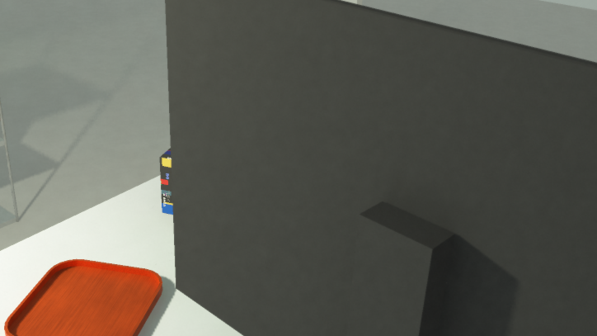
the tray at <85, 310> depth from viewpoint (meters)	0.775
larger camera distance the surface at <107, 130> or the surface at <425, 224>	surface at <107, 130>
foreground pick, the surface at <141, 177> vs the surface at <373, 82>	surface at <373, 82>
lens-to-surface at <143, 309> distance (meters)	0.782
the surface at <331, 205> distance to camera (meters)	0.500
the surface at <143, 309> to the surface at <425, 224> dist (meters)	0.445
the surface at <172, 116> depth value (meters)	0.602
